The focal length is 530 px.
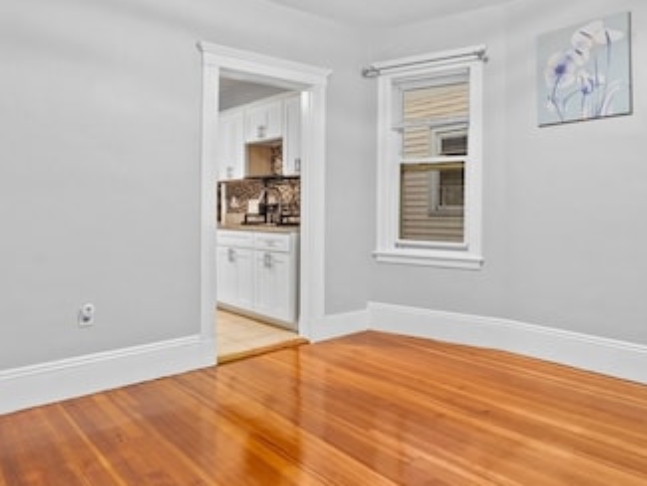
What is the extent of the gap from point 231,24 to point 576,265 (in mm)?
2998

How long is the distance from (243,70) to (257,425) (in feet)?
8.00

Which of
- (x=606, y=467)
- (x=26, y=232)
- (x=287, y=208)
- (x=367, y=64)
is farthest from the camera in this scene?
(x=287, y=208)

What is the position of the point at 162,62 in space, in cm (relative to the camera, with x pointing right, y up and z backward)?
(-102, 120, -362)

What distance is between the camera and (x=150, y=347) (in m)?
3.70

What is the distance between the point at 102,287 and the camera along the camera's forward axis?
352 centimetres

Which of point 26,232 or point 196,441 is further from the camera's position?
point 26,232

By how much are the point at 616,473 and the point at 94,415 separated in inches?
103

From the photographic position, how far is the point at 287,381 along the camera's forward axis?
141 inches

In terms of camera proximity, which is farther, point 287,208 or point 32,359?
point 287,208

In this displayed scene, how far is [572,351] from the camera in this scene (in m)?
3.52

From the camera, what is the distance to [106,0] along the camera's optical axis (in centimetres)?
340

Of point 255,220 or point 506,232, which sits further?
point 255,220

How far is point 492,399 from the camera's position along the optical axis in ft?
10.0

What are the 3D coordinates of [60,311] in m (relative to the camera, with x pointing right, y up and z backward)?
(-1.45, -0.37, -3.39)

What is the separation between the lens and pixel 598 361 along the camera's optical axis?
336cm

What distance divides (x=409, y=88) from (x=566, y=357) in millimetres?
2571

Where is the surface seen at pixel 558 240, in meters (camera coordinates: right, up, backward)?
(1.69, 0.02, -3.56)

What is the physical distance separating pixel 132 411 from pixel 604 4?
3792 millimetres

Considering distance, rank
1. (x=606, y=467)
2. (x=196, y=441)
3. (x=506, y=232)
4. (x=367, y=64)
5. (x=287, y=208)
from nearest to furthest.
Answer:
(x=606, y=467) → (x=196, y=441) → (x=506, y=232) → (x=367, y=64) → (x=287, y=208)

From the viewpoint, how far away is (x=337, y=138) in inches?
178

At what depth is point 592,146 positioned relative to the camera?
3306mm

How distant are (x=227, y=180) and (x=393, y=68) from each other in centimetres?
291
